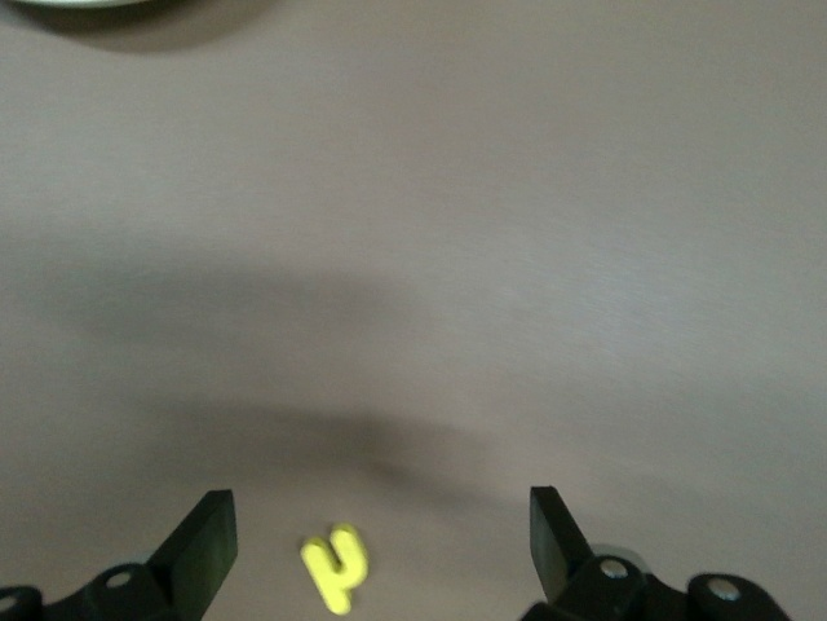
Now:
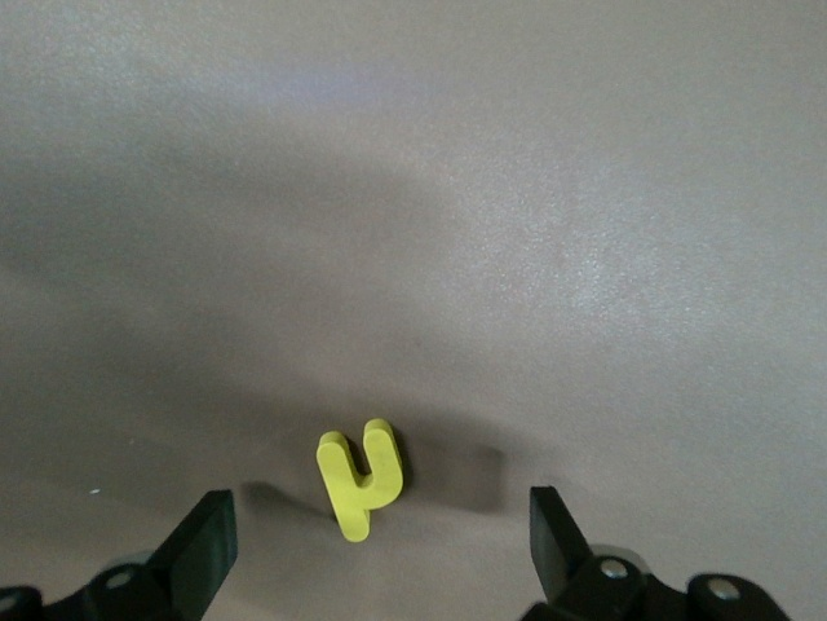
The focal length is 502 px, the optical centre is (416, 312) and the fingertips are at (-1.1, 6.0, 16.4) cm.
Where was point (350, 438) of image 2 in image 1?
[325, 538]
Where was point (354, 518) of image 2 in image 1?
[337, 596]
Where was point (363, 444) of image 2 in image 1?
[334, 542]
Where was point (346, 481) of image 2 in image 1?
[327, 570]
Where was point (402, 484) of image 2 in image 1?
[369, 566]
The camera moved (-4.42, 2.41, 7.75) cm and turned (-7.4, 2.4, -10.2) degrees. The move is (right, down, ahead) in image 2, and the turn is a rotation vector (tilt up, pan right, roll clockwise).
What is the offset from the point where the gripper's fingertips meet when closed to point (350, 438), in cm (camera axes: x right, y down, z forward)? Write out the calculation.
Same point in image 1: (325, 538)
Lens distortion: small
With the camera's turn undone = (325, 538) rotated by (7.4, -2.4, 10.2) degrees = (276, 446)
Parallax in x = 276 - 350 = -74 px
Pixels from centre = 276 - 416 = -140 px
Depth = (focal length * move right - pixels from centre * move ahead) / parallax = (502 * (-4.42) - (-140) * 7.75) / (-74) = (-2218.84 - (-1085)) / (-74) = -1133.84 / (-74) = 15.3 cm
Right of the camera = (x - centre x) * depth / focal length = (350 - 416) * 15.3 / 502 = -2.0 cm
Down from the camera = (y - centre y) * depth / focal length = (438 - 312) * 15.3 / 502 = 3.8 cm
Offset = (right, down, depth) - fingertips = (-2.0, 3.8, 15.3) - (-1.1, 6.0, 16.4) = (-0.9, -2.2, -1.1) cm
Between the fingers? no
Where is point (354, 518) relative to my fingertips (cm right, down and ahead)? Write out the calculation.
Same point in image 1: (337, 596)
Lens distortion: small
With the camera's turn undone = (337, 596) rotated by (7.4, -2.4, 10.2) degrees = (280, 499)
Parallax in x = 280 - 354 = -74 px
Pixels from centre = 280 - 416 = -136 px
Depth = (focal length * move right - pixels from centre * move ahead) / parallax = (502 * (-4.42) - (-136) * 7.75) / (-74) = (-2218.84 - (-1054)) / (-74) = -1164.84 / (-74) = 15.7 cm
Right of the camera = (x - centre x) * depth / focal length = (354 - 416) * 15.7 / 502 = -1.9 cm
Down from the camera = (y - centre y) * depth / focal length = (518 - 312) * 15.7 / 502 = 6.4 cm
Offset = (right, down, depth) - fingertips = (-1.9, 6.4, 15.7) - (-1.1, 6.0, 16.4) = (-0.8, 0.4, -0.7) cm
Between the fingers? yes
